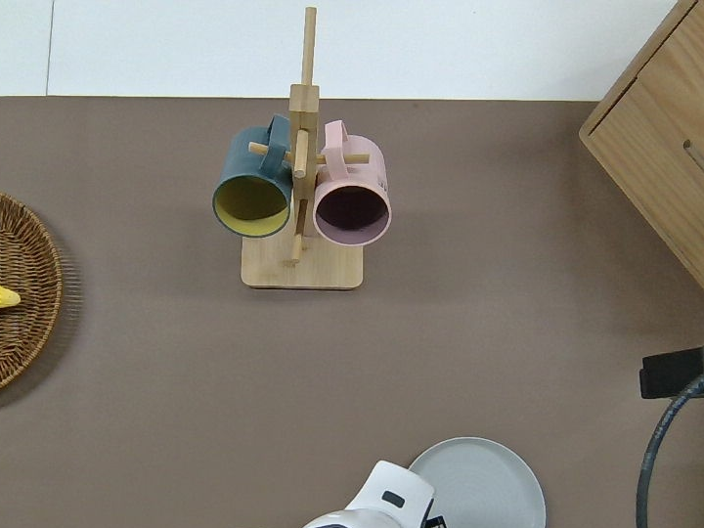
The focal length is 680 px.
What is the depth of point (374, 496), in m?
0.652
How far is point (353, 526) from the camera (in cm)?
52.8
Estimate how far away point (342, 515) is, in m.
0.547
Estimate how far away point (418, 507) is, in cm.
64.0
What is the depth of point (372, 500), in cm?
64.9
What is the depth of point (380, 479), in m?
0.657
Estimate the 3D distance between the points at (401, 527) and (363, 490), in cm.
5.3
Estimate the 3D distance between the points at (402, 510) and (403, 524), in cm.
1.3
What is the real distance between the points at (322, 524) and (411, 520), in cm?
13.8
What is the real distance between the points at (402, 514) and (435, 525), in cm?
12.6
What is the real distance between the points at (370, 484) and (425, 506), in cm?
5.7
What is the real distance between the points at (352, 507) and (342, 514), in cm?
10.6
